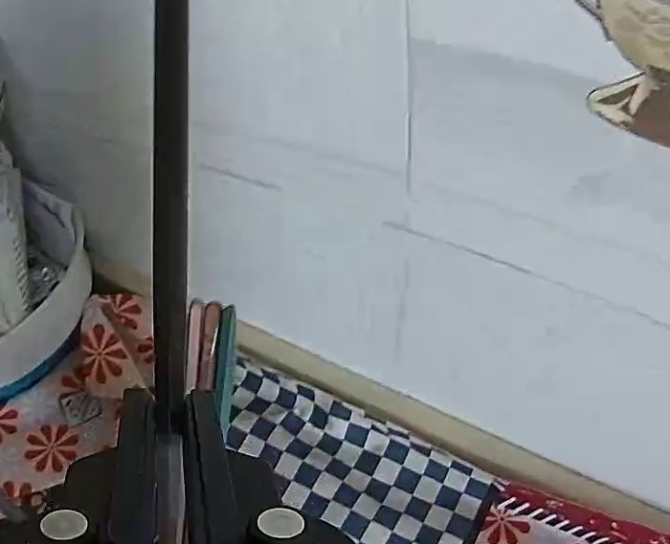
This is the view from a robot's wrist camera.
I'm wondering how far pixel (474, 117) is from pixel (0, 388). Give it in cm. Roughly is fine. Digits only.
36
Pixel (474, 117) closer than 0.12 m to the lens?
no
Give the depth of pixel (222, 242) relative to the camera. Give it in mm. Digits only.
357
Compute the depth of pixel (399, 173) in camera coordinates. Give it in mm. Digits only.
256
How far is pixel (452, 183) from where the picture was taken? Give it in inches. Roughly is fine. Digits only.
10
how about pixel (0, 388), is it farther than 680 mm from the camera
no
